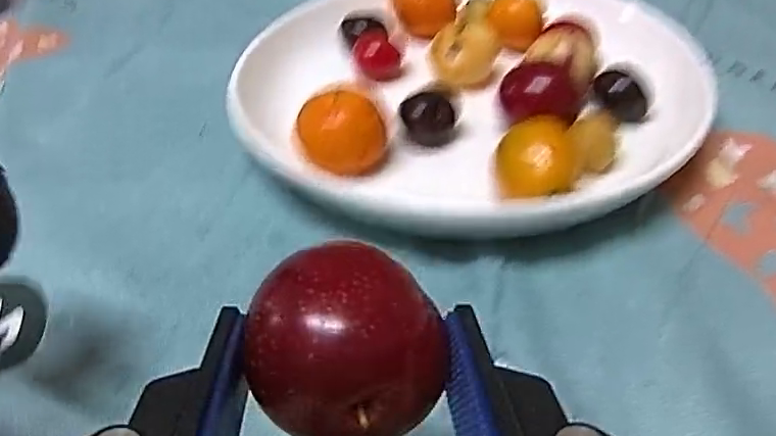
Would shoving the yellow-orange fruit at (534, 155) rightward bring it closer to the middle of the picture?
No
Suppose the image is cut down the middle and the two halves trade places. Would the yellow-orange fruit at (534, 155) then sit in the left-hand half?
Yes
Towing the red apple and the yellow-orange fruit at (534, 155) away from the lens together, is the yellow-orange fruit at (534, 155) the trailing one?
No
